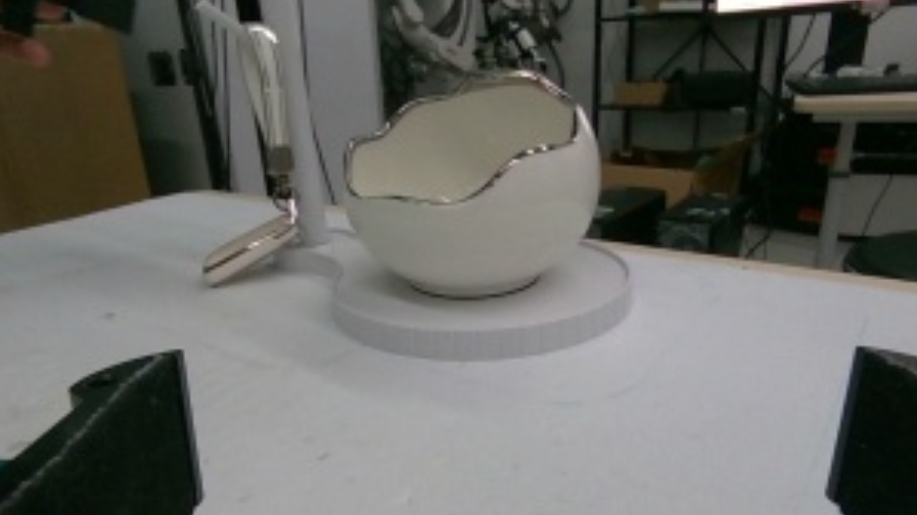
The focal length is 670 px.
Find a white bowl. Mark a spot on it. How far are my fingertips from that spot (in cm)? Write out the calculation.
Where the fingertips would meet: pixel (493, 387), depth ~ 11.2 cm
White bowl: pixel (467, 231), depth ~ 30.3 cm
Ahead = object depth - fingertip depth = 30.3 - 11.2 = 19.1 cm
Right of the fingertips ~ 0.3 cm
Down from the fingertips ~ -6.0 cm
Distance = sqrt(ahead**2 + right**2 + down**2) = sqrt(19.1**2 + 0.3**2 + (-6.0)**2) = 20.0 cm
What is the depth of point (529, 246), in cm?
31.7
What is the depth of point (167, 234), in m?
0.579
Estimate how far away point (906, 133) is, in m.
1.698
